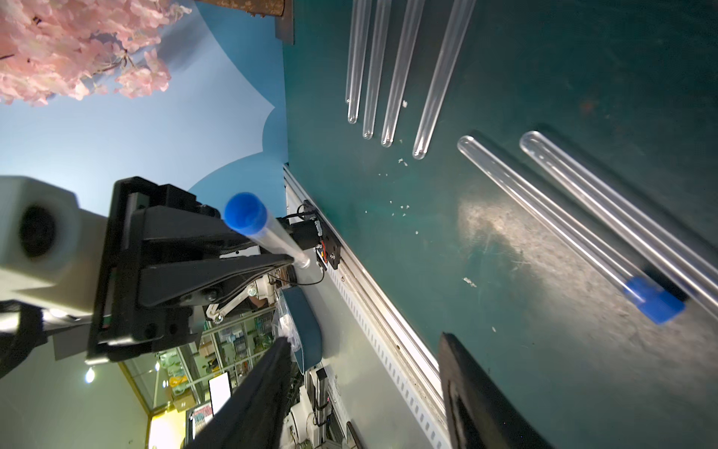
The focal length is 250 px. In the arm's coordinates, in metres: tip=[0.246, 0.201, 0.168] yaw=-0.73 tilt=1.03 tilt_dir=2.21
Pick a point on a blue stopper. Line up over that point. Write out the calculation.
Blue stopper: at (654, 301)
Spot straight below the gripper: (561, 250)
Gap right in the image ≈ 0.048 m
Gap up in the image ≈ -0.007 m
Image right, in the arm's axes = (cos(yaw), sin(yaw)) = (cos(-0.73), sin(-0.73)) = (0.745, -0.667)
Image up, in the arm's axes = (-sin(yaw), cos(yaw)) = (0.667, 0.745)
Move = gap right × image right + gap up × image up = 0.048 × (0.745, -0.667) + (-0.007) × (0.667, 0.745) = (0.031, -0.037) m
Target = tip + move = (0.246, 0.201) + (0.031, -0.037) = (0.277, 0.164) m
Distance to move = √(0.031² + (-0.037)²) = 0.048 m
Lined up before moving (within 0.02 m)? 0.048 ≥ 0.02, so no
